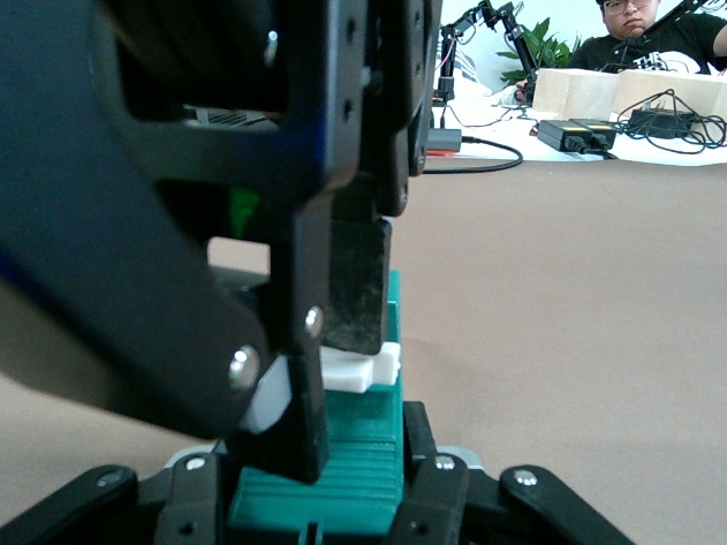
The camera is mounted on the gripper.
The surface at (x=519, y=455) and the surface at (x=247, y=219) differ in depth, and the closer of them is the surface at (x=247, y=219).
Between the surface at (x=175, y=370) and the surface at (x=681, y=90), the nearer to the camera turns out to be the surface at (x=175, y=370).
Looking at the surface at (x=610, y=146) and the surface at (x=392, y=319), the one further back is the surface at (x=610, y=146).
